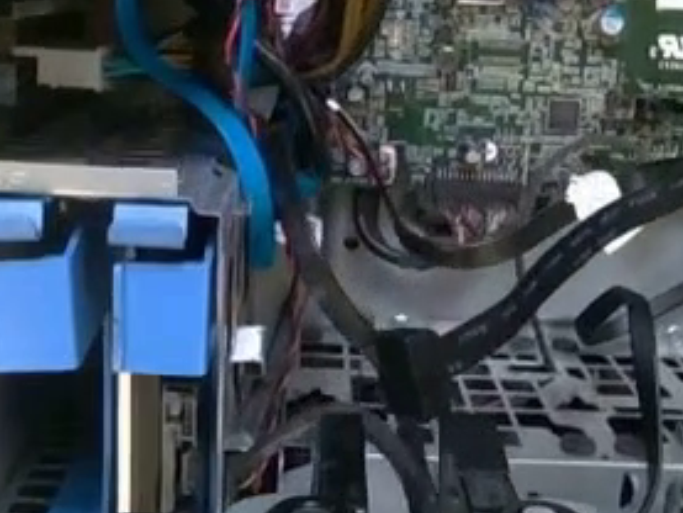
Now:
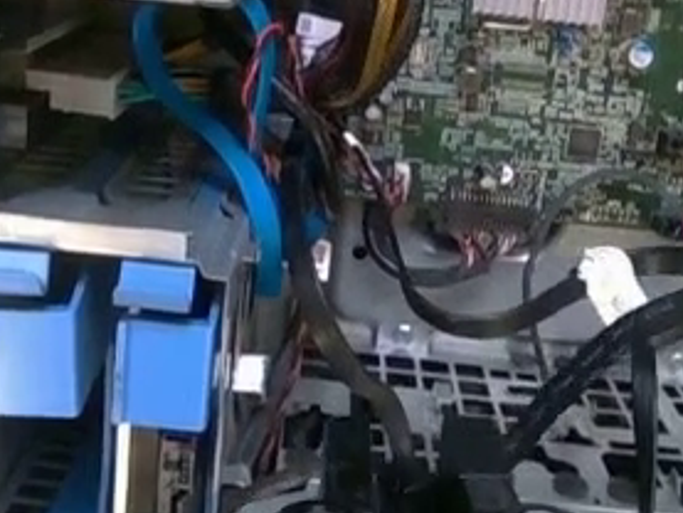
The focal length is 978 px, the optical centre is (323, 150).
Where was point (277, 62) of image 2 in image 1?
[257, 25]
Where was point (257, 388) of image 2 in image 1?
[256, 357]
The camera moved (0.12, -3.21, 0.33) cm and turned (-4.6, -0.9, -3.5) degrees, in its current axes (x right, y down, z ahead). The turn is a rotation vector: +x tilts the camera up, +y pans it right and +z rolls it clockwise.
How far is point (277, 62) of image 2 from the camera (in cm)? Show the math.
Same point in image 1: (257, 25)
Lens distortion: small
Without the rotation = (257, 25) rotated by (4.6, 0.9, 3.5) degrees = (282, -59)
Parallax in y = -59 - 62 = -121 px
Pixels from centre = -59 - 150 = -209 px
Depth = (focal length × move down - pixels from centre × move ahead) / parallax = (978 × (-3.21) - (-209) × 0.33) / (-121) = (-3139.38 - (-68.97)) / (-121) = -3070.41 / (-121) = 25.4 cm
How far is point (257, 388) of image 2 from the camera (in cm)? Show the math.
Same point in image 1: (256, 357)
Lens distortion: small
Without the rotation = (256, 357) rotated by (4.6, 0.9, 3.5) degrees = (262, 272)
Parallax in y = 272 - 388 = -116 px
Pixels from centre = 272 - 150 = 122 px
Depth = (focal length × move down - pixels from centre × move ahead) / parallax = (978 × (-3.21) - 122 × 0.33) / (-116) = (-3139.38 - 40.26) / (-116) = -3179.64 / (-116) = 27.4 cm
